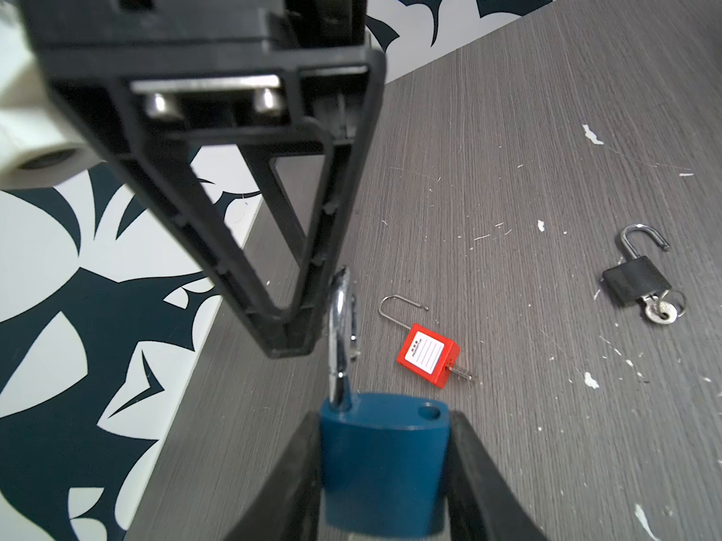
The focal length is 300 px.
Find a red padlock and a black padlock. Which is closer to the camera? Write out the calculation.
Red padlock: pixel (429, 352), depth ≈ 27.4 cm
Black padlock: pixel (634, 280), depth ≈ 22.9 cm
Compare the depths: 22.9 < 27.4
Answer: black padlock
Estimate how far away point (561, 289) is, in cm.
26.4
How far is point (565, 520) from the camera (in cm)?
19.7
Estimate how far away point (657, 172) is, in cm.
27.0
